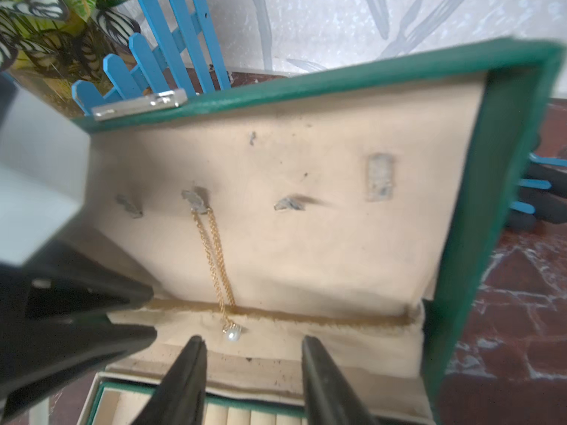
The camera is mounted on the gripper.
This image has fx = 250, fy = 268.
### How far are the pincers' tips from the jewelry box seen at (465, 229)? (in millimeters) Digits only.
93

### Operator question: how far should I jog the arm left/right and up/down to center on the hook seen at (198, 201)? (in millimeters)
left 27, up 35

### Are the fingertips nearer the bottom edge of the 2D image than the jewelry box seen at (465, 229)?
yes

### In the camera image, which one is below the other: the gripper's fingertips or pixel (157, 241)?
the gripper's fingertips

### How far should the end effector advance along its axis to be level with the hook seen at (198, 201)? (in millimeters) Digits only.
45

